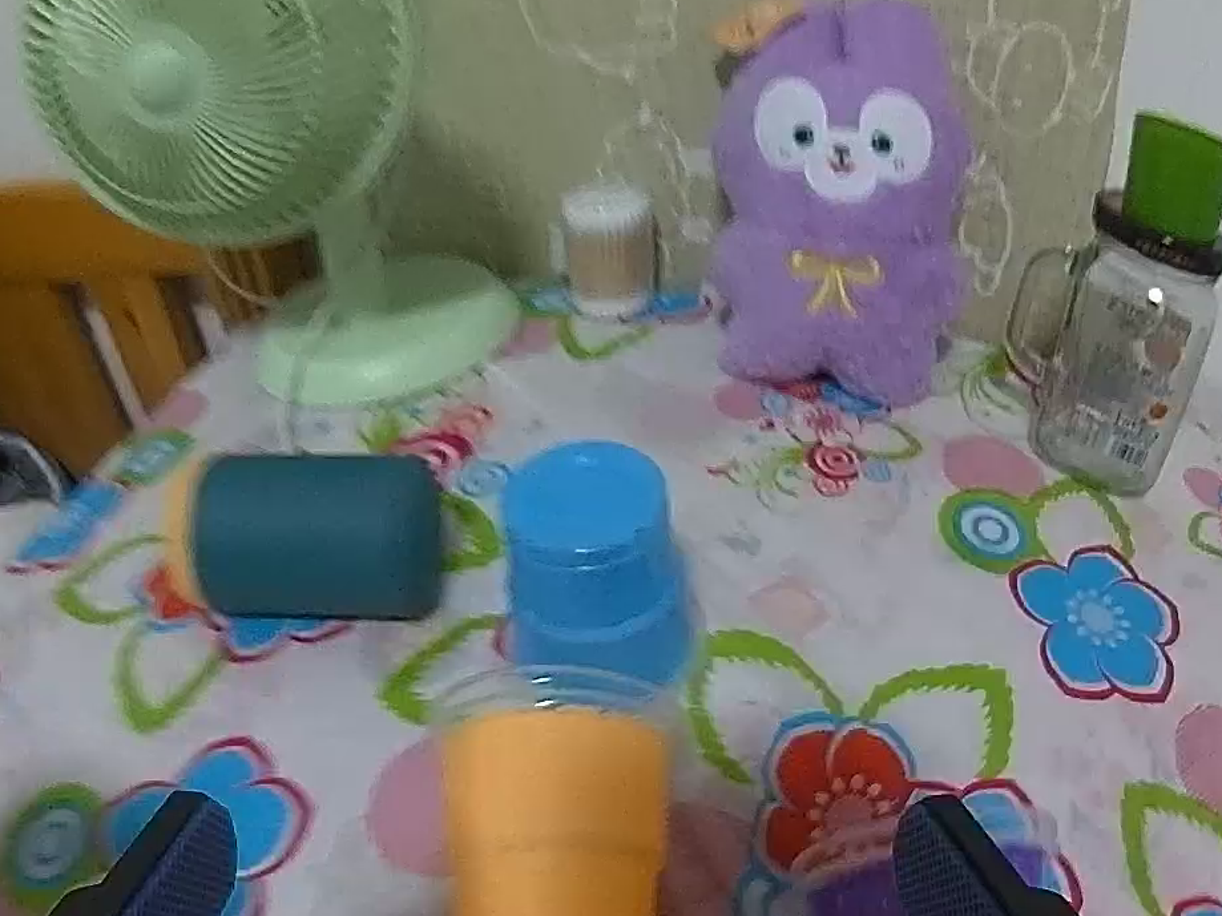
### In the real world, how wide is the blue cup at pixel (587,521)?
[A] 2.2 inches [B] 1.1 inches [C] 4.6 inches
[A] 2.2 inches

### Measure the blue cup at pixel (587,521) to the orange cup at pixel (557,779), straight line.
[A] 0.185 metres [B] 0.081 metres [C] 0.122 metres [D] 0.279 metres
[B] 0.081 metres

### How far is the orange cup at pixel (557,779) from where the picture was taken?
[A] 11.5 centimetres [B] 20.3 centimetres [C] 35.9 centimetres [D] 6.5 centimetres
[B] 20.3 centimetres

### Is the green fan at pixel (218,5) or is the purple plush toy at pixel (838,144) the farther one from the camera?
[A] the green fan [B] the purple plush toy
[B] the purple plush toy

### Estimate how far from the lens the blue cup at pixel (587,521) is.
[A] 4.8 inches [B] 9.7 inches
[B] 9.7 inches

